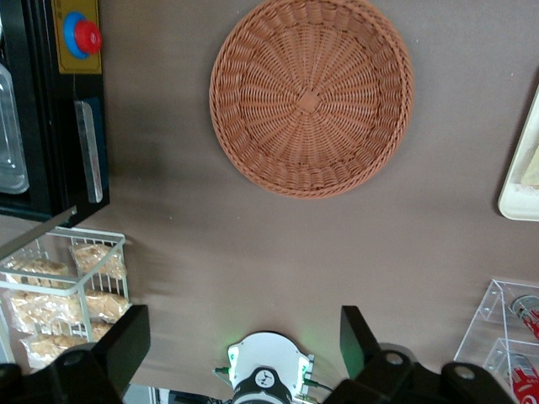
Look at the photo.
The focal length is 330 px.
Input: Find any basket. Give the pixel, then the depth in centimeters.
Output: (312, 97), 51 cm
